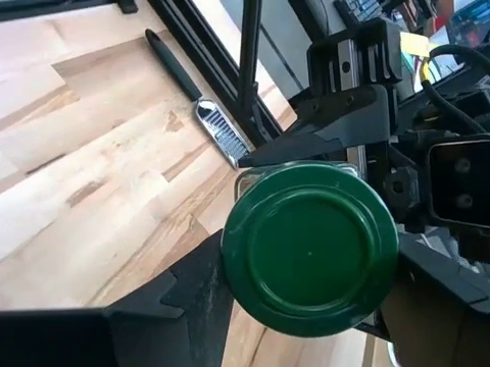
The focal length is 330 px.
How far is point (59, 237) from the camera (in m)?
0.301
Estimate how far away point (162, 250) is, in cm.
37.4
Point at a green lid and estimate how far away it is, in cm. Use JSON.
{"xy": [310, 241], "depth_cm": 8.4}
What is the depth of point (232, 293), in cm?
8.5
